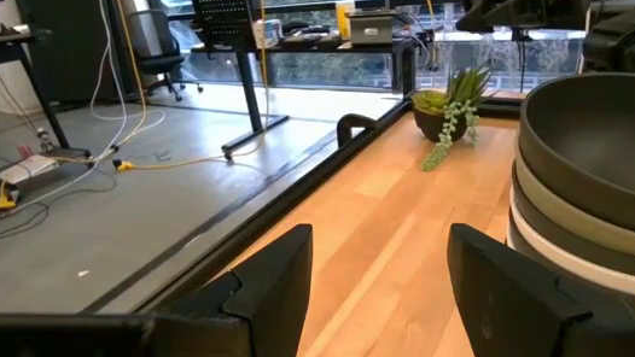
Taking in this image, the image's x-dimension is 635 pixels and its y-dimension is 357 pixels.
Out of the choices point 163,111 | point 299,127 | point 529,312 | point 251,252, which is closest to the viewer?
point 529,312

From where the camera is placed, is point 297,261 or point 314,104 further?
point 314,104

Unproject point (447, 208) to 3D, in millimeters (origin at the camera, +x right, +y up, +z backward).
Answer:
(161, -37, -473)

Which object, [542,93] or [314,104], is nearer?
[542,93]

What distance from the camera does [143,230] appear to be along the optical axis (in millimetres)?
2155

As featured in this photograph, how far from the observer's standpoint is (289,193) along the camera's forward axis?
20.79 inches

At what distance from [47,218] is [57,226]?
147mm

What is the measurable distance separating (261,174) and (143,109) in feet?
7.728

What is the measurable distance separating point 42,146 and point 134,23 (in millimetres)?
1490

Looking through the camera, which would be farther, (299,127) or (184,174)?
(299,127)

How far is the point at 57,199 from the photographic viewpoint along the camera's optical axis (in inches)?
104.15

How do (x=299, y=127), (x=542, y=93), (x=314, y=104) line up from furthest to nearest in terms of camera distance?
(x=314, y=104) → (x=299, y=127) → (x=542, y=93)

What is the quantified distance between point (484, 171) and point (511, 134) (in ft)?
0.493

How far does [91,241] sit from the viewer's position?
83.93 inches

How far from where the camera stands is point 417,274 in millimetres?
381

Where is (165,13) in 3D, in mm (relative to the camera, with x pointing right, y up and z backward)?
(-1555, 1700, -4115)

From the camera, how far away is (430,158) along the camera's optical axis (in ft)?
1.914

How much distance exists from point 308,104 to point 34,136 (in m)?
2.357

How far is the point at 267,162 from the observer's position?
273.1cm

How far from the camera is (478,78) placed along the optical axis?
2.012ft

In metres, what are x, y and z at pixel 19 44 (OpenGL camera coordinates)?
(-2.009, 0.913, -2.775)

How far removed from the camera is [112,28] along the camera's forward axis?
3799 millimetres

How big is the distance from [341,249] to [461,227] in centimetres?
34.2
